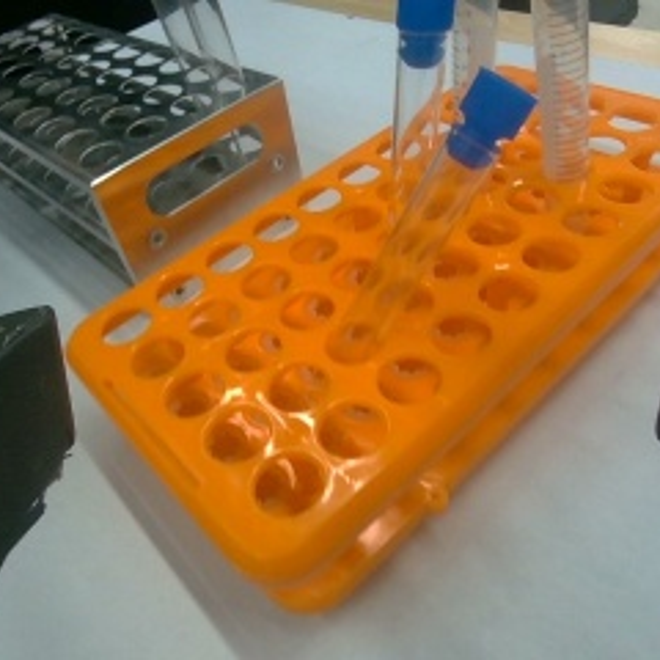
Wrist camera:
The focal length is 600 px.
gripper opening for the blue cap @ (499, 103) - 1.4 cm.
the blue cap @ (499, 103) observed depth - 13.9 cm.
